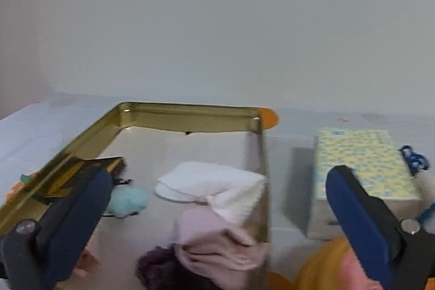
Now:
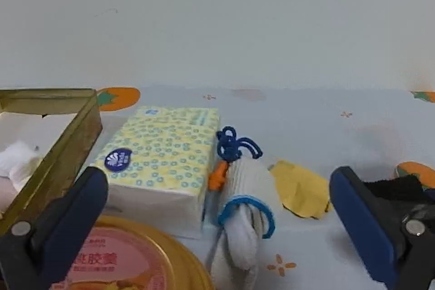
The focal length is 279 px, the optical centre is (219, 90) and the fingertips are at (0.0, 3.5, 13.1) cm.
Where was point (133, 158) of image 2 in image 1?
[358, 175]
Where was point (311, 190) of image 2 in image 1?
out of view
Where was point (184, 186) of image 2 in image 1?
[411, 193]
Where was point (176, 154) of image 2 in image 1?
[390, 169]
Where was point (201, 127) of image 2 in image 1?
[390, 146]
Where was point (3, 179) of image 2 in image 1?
[194, 205]
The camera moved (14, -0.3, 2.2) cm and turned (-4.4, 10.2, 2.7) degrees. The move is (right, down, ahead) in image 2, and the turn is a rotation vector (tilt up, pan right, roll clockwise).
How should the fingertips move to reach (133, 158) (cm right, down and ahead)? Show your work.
Same point in image 1: (358, 175)
Lens distortion: too large to triangulate
Depth by eye ≈ 19.3 cm
Right of the camera ≈ -6.3 cm
Down from the camera ≈ 5.0 cm
Offset = (right, down, depth) − fingertips = (-6.3, 5.0, 19.3) − (0.0, 3.5, 13.1) = (-6.3, 1.5, 6.2) cm
Between the fingers? no
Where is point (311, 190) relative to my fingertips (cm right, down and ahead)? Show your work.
Same point in image 1: out of view, so can't triangulate
Depth by eye ≈ 22.9 cm
Right of the camera ≈ 8.3 cm
Down from the camera ≈ 8.9 cm
Offset = (right, down, depth) − fingertips = (8.3, 8.9, 22.9) − (0.0, 3.5, 13.1) = (8.3, 5.4, 9.8) cm
Between the fingers? no
